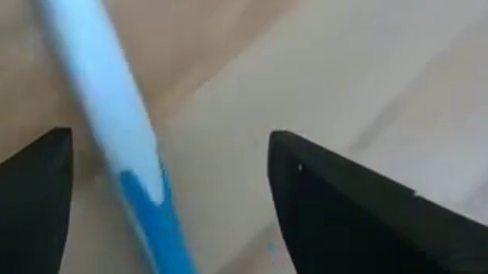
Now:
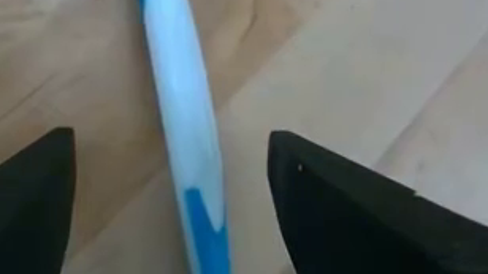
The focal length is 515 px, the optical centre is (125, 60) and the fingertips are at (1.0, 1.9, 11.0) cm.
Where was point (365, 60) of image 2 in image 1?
[351, 43]
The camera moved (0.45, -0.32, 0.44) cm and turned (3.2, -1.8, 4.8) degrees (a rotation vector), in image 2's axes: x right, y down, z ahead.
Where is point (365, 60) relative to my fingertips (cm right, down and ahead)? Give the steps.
In image 1: (351, 43)
Lens distortion: small
Without the rotation = (351, 43) rotated by (-3.2, 1.8, -4.8) degrees = (369, 52)
Parallax in y = 52 - 60 = -8 px, too small to triangulate
Estimated depth: about 13.5 cm
Right of the camera = (x - centre x) * depth / focal length = (365 - 125) * 13.5 / 515 = 6.3 cm
Down from the camera = (y - centre y) * depth / focal length = (60 - 60) * 13.5 / 515 = 0.0 cm
From the fingertips = (right, down, depth) - fingertips = (6.3, 0.0, 13.5) - (1.0, 1.9, 11.0) = (5.3, -1.9, 2.5) cm
Between the fingers? no
